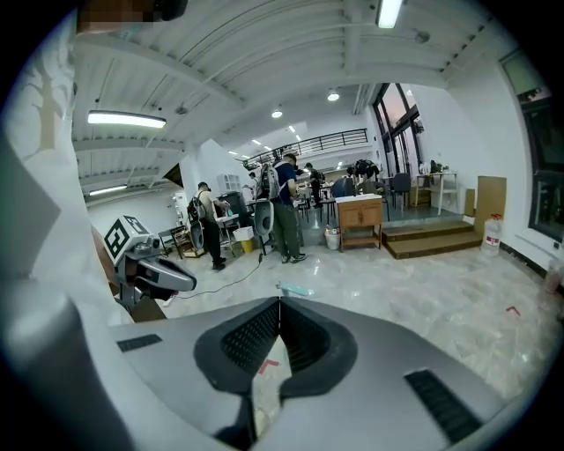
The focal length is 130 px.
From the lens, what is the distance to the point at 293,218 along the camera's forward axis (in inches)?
69.32

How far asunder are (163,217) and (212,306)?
15.509ft

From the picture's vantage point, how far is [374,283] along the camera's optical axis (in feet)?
3.630

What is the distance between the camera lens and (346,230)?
6.694ft

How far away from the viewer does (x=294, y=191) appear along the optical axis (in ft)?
5.142

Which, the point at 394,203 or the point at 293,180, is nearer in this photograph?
the point at 293,180

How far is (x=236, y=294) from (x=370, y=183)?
2.672m

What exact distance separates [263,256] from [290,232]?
800mm

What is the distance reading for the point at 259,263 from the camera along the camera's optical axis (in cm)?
207.0

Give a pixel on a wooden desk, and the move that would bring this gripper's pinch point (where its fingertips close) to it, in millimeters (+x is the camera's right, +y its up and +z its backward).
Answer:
(360, 216), offset (1041, 253, -1502)

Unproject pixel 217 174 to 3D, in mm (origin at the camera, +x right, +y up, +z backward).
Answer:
(-2028, 1759, -3719)

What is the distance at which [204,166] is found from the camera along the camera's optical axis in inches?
110.83

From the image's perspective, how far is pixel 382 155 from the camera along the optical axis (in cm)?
471.1

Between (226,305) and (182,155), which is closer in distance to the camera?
(226,305)

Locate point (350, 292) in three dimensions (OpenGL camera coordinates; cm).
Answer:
(63.0, -56.5, -110.3)

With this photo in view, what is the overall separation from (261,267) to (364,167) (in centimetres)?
344.1

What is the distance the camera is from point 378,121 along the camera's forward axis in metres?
4.222
